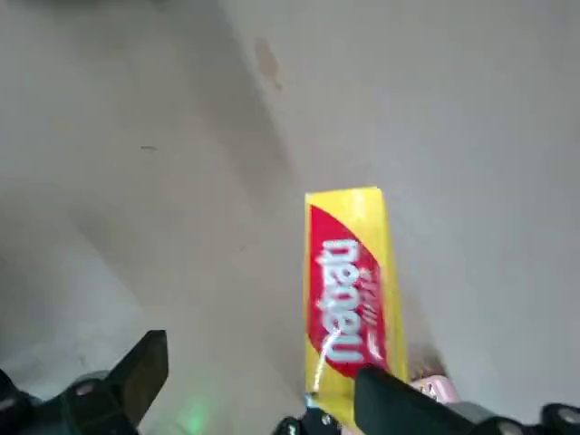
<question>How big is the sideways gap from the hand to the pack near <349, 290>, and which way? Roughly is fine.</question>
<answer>Right by 3cm</answer>
